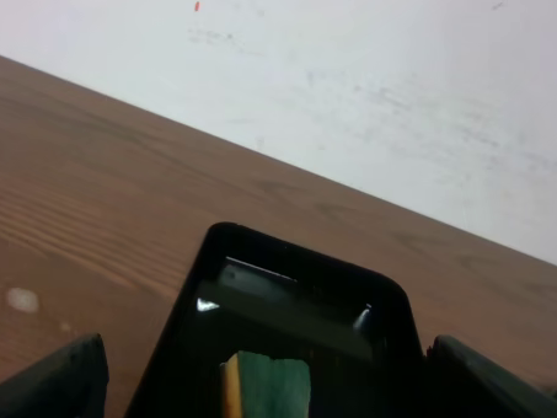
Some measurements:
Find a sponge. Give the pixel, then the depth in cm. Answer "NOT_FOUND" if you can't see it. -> (267, 392), 24.0 cm
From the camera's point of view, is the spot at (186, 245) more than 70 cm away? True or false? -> false
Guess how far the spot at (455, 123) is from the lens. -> ~54.3 cm
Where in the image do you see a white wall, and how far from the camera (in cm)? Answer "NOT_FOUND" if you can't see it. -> (387, 92), 53.1 cm
